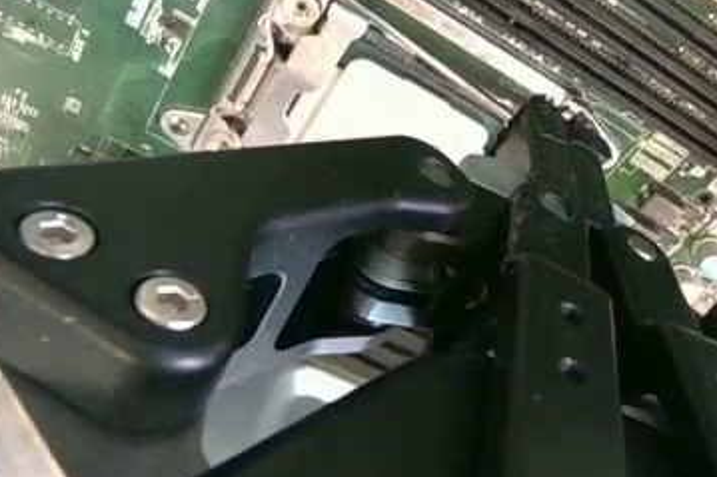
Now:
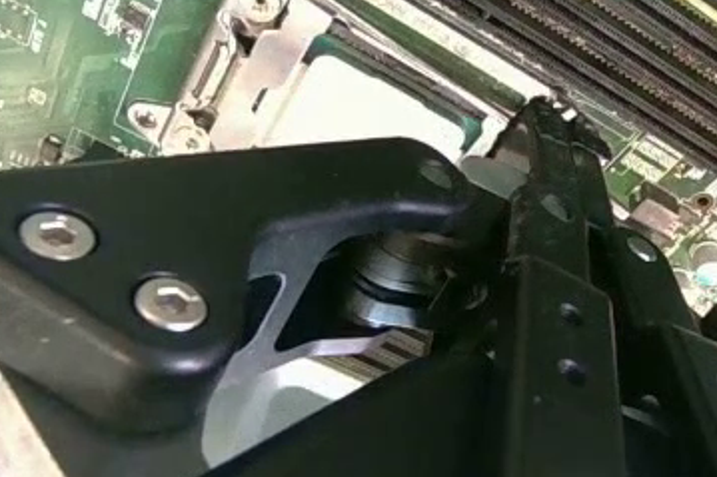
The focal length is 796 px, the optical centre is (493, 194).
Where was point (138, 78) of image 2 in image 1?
[174, 86]
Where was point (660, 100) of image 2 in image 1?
[667, 100]
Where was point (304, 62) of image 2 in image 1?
[338, 67]
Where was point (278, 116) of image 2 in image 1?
[311, 119]
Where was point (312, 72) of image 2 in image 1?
[346, 76]
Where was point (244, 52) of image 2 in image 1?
[281, 58]
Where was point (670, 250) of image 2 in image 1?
[673, 247]
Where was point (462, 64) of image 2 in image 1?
[484, 68]
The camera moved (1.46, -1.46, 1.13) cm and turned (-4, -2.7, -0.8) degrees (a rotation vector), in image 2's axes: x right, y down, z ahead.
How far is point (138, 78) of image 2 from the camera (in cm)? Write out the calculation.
In image 1: (174, 86)
Lens distortion: small
Without the rotation = (174, 86) rotated by (4, 2.7, 0.8) degrees = (215, 27)
Parallax in x = 215 - 138 = 77 px
Pixels from centre = 215 - 493 = -278 px
Depth = (focal length * move right - pixels from centre * move ahead) / parallax = (796 * 1.46 - (-278) * 1.13) / 77 = (1162.16 - (-314.14)) / 77 = 1476.3 / 77 = 19.2 cm
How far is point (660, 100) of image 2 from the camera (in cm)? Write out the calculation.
In image 1: (667, 100)
Lens distortion: small
Without the rotation = (667, 100) rotated by (4, 2.7, 0.8) degrees = (711, 44)
Parallax in y = 44 - 100 = -56 px
Pixels from centre = 44 - 194 = -150 px
Depth = (focal length * move down - pixels from centre * move ahead) / parallax = (796 * (-1.46) - (-150) * 1.13) / (-56) = (-1162.16 - (-169.5)) / (-56) = -992.66 / (-56) = 17.7 cm
